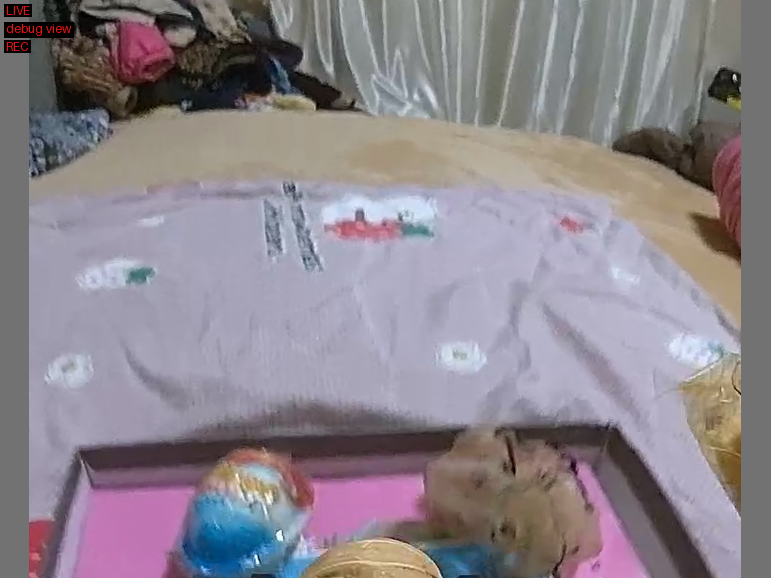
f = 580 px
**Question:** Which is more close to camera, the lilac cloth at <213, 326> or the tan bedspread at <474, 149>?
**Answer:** The lilac cloth is nearer.

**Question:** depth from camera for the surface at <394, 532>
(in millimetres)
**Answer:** Maybe 265 millimeters.

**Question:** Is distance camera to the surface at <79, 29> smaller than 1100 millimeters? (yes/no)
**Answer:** no

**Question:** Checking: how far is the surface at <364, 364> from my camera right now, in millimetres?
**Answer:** Estimated at 382 millimeters.

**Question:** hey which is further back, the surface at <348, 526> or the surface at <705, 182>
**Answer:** The surface at <705, 182> is further away.

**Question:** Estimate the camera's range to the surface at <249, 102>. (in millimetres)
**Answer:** About 1622 millimeters from the camera.

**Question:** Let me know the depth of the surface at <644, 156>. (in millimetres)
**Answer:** Looks like 1555 millimeters.

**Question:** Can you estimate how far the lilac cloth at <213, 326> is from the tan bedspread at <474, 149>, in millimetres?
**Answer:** 856 millimeters or so.

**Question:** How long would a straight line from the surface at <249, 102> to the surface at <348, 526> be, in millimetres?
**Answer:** Roughly 1564 millimeters in a straight line.

